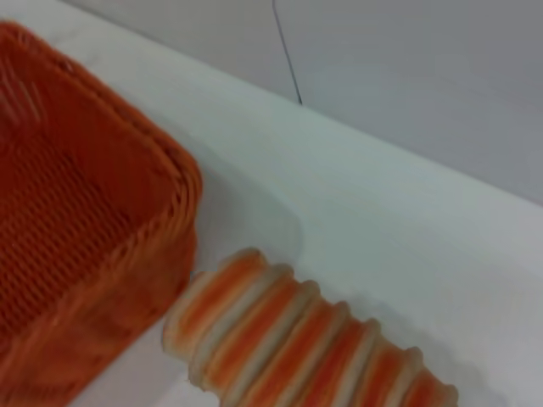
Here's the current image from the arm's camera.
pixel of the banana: not visible
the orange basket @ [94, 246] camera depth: 35.8cm
